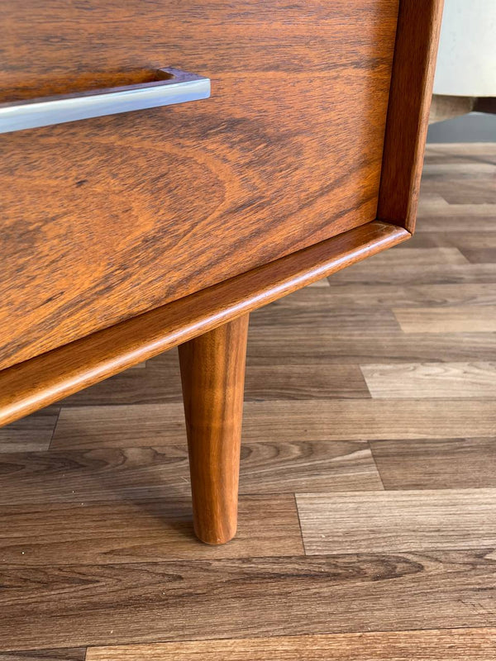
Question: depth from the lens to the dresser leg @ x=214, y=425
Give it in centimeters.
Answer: 70.4

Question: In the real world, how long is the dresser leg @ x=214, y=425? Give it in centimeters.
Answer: 15.0

